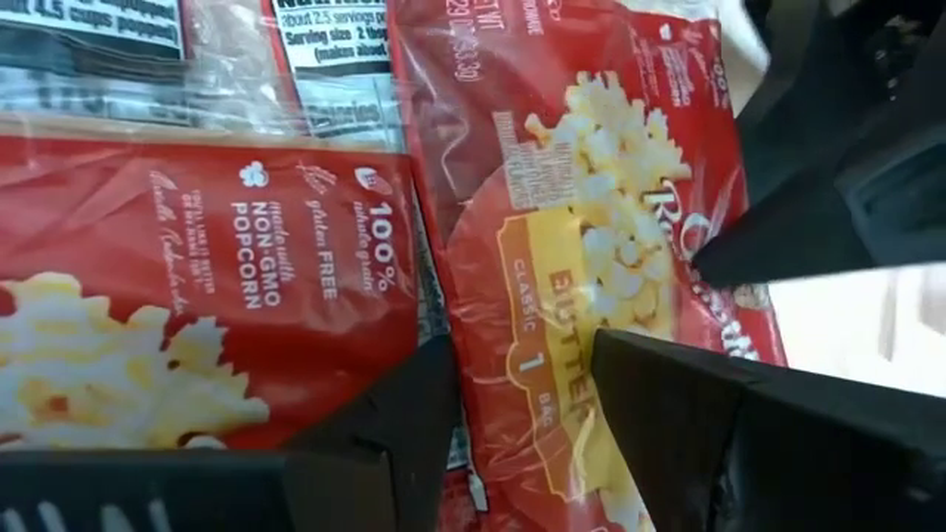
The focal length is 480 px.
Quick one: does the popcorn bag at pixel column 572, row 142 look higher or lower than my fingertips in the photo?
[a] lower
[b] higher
b
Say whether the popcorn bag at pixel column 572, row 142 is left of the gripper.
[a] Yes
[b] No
b
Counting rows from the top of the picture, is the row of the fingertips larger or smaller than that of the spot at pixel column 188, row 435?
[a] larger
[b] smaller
b
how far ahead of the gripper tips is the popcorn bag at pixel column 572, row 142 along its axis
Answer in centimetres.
1.6 cm
